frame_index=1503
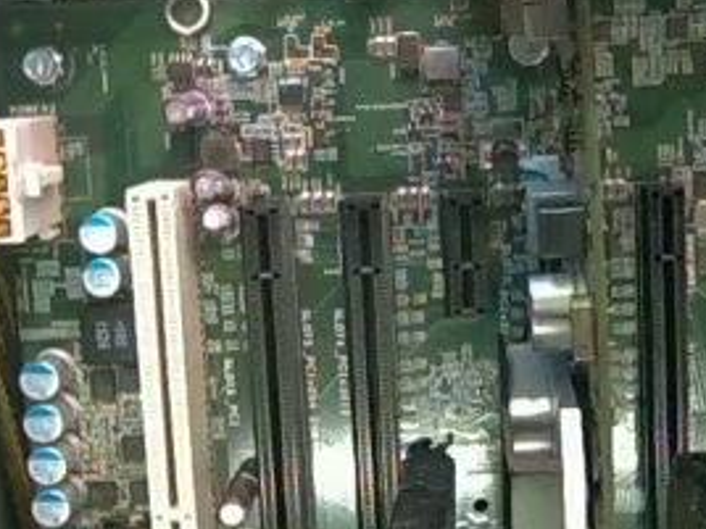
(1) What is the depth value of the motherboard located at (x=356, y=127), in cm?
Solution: 21.7
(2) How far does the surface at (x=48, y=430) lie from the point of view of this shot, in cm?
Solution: 23.0
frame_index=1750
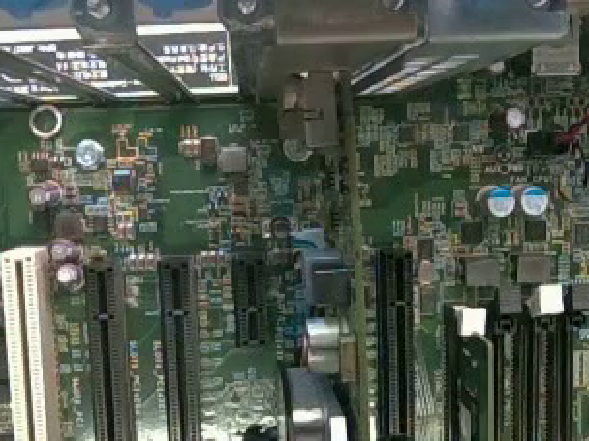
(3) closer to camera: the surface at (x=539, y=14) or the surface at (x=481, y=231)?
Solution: surface at (x=539, y=14)
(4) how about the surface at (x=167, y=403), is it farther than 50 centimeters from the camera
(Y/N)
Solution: N
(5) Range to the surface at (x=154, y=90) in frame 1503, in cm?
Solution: 22.0
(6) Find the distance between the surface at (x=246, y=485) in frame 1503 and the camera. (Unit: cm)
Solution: 23.0
